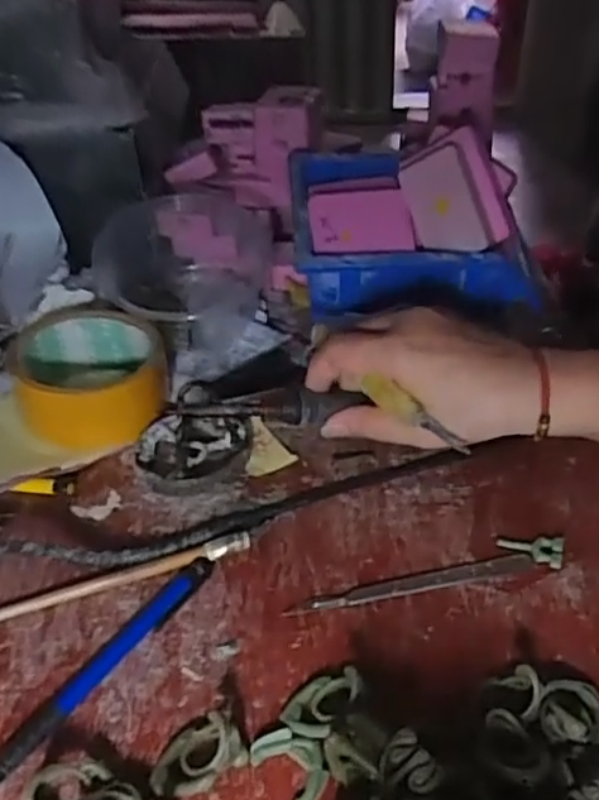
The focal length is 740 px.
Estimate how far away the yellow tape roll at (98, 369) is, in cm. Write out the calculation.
Edges: (10, 370), (168, 370)
Actual size ≈ 10.0 cm
Size in pixels = 168 - 10 = 158 px
Distance from the camera = focal length * actual size / size in pixels = 740 * 10.0 / 158 = 46.8 cm
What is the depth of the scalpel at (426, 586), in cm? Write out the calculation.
Edges: (286, 611), (533, 560)
Actual size ≈ 13.0 cm
Size in pixels = sqrt((533 - 286)^2 + (611 - 560)^2) = 252 px
Distance from the camera = focal length * actual size / size in pixels = 740 * 13.0 / 252 = 38.2 cm
